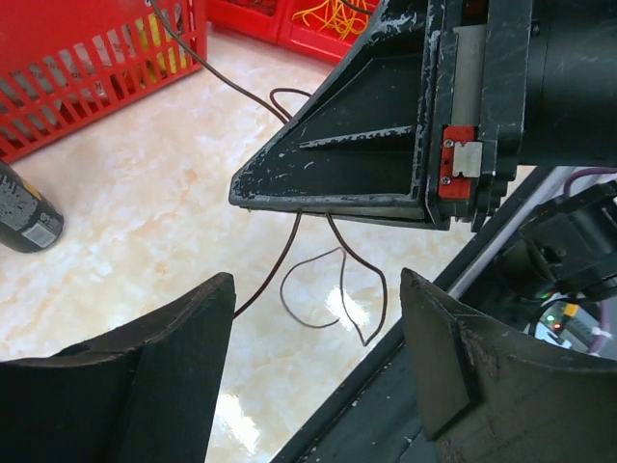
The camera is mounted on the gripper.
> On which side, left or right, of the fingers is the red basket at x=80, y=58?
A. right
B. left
B
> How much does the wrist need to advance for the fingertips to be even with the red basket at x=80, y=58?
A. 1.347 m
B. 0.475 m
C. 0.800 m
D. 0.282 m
D
